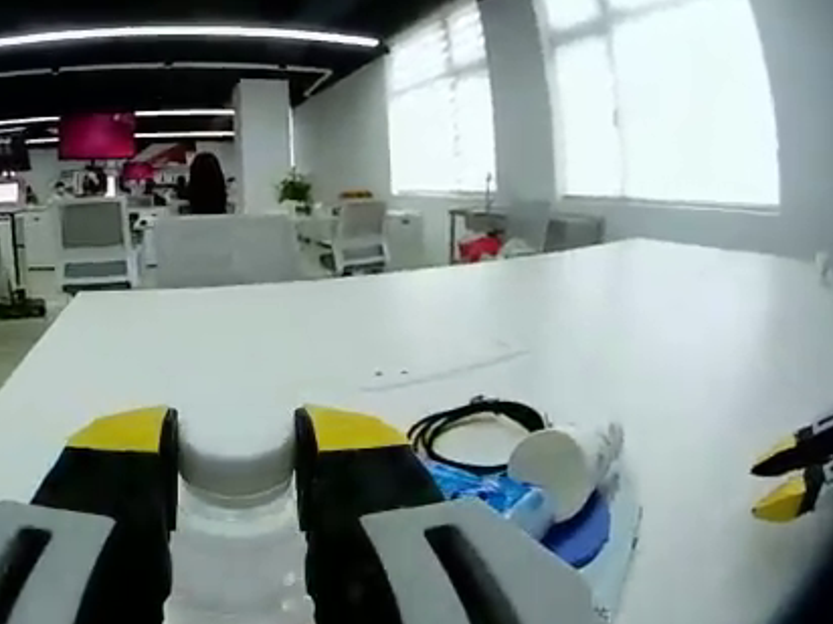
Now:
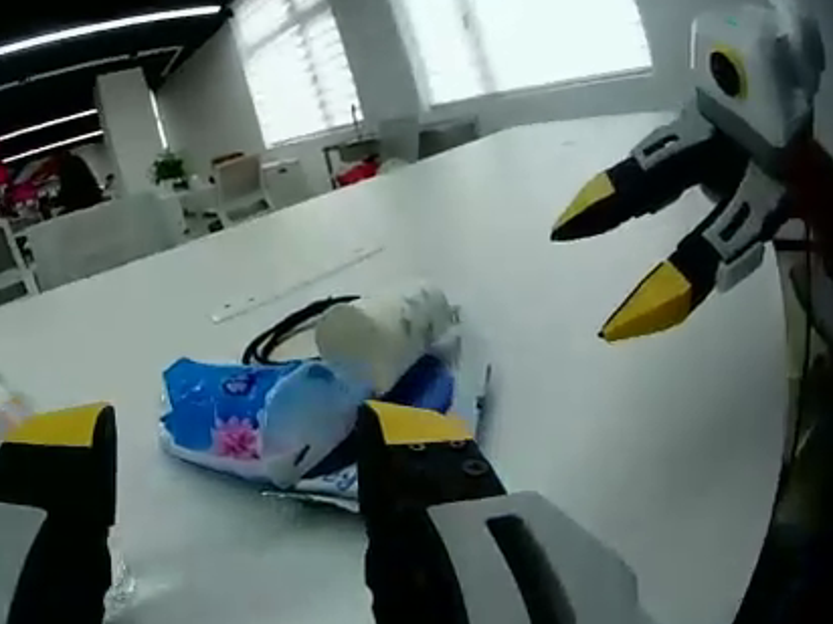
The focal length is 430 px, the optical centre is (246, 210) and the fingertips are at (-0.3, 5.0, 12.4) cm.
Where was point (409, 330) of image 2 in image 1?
[600, 465]
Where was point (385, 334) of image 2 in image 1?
[585, 467]
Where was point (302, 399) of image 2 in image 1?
[521, 521]
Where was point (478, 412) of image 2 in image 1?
[630, 552]
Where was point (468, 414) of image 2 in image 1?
[621, 553]
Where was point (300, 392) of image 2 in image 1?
[522, 515]
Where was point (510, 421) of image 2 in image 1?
[647, 563]
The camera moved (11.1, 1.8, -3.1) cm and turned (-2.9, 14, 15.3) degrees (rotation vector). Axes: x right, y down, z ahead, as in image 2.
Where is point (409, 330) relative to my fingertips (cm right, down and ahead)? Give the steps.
Match in image 1: (600, 465)
Lens distortion: too large to triangulate
Estimated depth ≈ 26.1 cm
Right of the camera ≈ 10.8 cm
Down from the camera ≈ 7.9 cm
Offset = (right, down, depth) - fingertips = (10.8, 7.9, 26.1) - (-0.3, 5.0, 12.4) = (11.1, 2.9, 13.7) cm
If I closed now, would that point be between the fingertips? no
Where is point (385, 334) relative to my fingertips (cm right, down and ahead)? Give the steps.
Match in image 1: (585, 467)
Lens distortion: too large to triangulate
Estimated depth ≈ 25.1 cm
Right of the camera ≈ 8.7 cm
Down from the camera ≈ 7.8 cm
Offset = (right, down, depth) - fingertips = (8.7, 7.8, 25.1) - (-0.3, 5.0, 12.4) = (9.0, 2.8, 12.7) cm
If I closed now, would that point be between the fingertips? no
